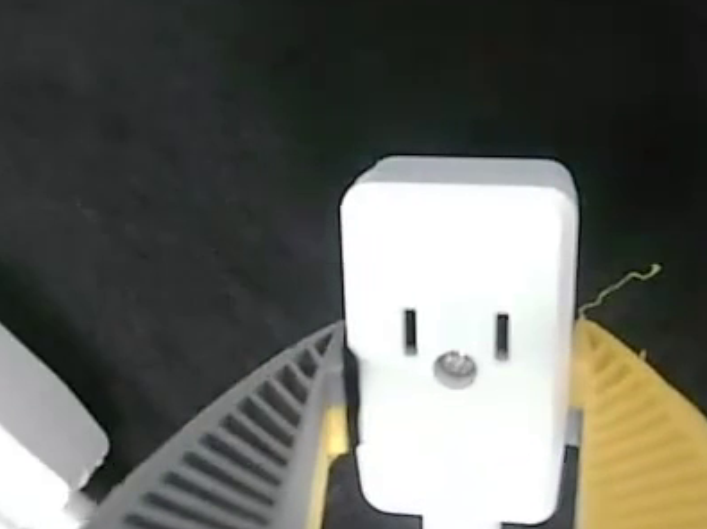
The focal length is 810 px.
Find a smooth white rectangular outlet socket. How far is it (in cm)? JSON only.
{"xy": [459, 247], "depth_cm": 10.8}
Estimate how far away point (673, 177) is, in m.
0.134
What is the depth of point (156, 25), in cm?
13.3
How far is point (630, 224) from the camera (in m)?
0.137
